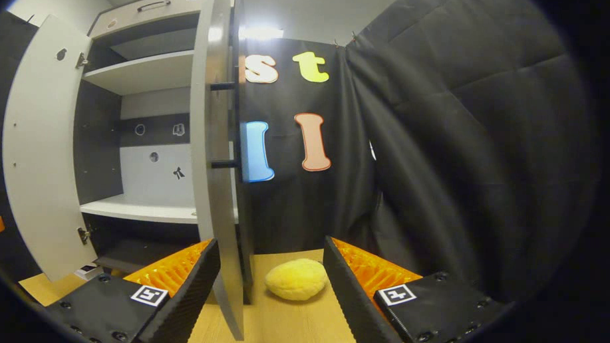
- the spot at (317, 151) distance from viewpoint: 98.7 centimeters.
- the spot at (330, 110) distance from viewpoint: 106.7 centimeters.
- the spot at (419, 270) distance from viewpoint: 77.6 centimeters.
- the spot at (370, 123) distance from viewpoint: 105.8 centimeters.
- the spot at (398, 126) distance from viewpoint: 92.0 centimeters.
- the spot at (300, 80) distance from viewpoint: 103.5 centimeters.
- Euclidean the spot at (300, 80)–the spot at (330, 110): 24.1 centimeters.
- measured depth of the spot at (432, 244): 73.5 centimeters.
